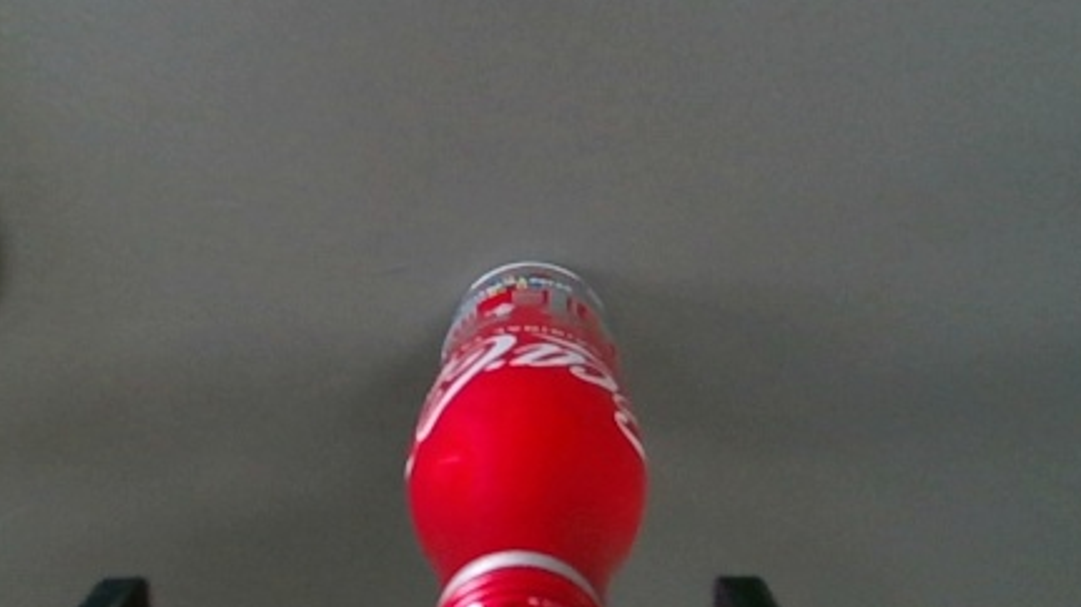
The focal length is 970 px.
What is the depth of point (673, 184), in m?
0.290
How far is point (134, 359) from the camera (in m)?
0.308
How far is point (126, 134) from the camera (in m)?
0.292
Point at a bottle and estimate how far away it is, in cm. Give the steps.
Pixel: (525, 475)
Endpoints: (415, 526), (638, 526)
Apparent size = 638 - 415 = 223 px
Real size: about 4.4 cm
Depth = focal length * real size / apparent size = 970 * 4.4 / 223 = 19.1 cm
